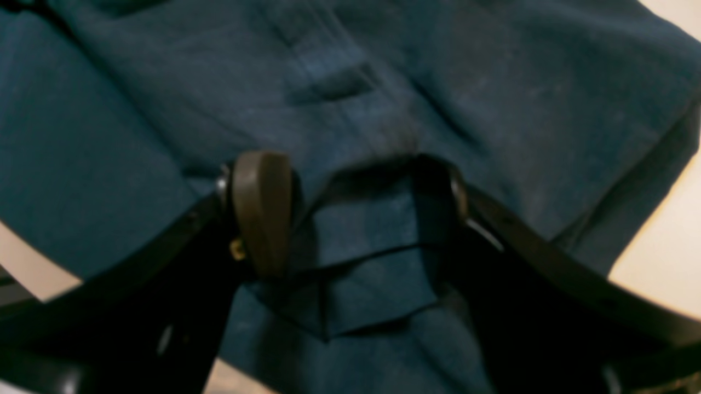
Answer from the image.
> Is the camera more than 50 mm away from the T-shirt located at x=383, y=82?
yes
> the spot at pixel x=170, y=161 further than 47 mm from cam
yes
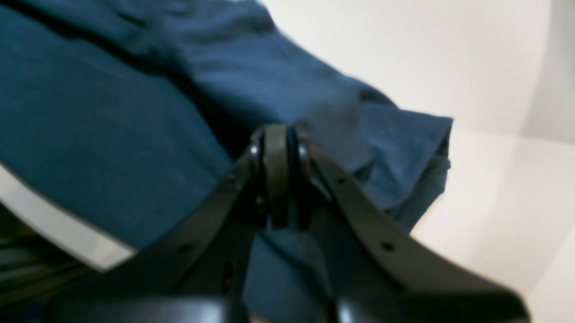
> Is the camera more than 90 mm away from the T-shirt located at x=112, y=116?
yes
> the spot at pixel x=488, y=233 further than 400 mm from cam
no
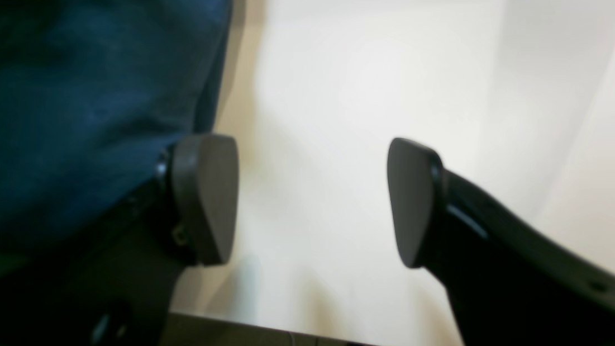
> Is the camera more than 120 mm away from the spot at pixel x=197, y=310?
yes
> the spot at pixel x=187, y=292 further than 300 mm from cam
no
